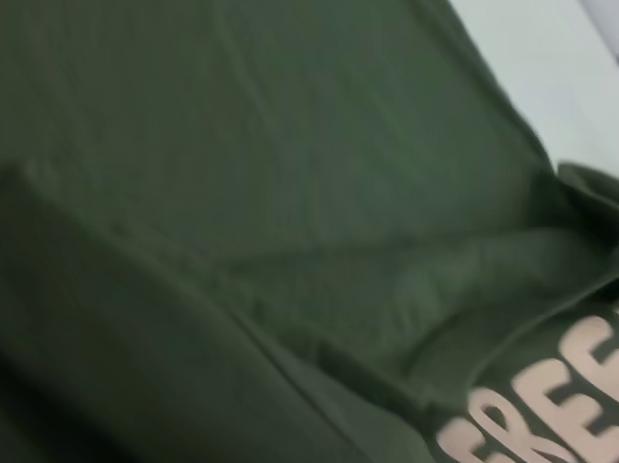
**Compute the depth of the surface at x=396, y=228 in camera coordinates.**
43.0 centimeters

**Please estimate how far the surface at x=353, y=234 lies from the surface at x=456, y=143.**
14.6 centimeters

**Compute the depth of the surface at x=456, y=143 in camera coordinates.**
51.8 centimeters

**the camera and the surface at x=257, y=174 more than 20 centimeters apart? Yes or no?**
Yes

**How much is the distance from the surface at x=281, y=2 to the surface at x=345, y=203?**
12.8 centimeters

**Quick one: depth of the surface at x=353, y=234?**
40.2 centimeters

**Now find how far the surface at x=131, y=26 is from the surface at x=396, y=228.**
16.7 centimeters

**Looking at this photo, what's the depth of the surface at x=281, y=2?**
45.8 centimeters

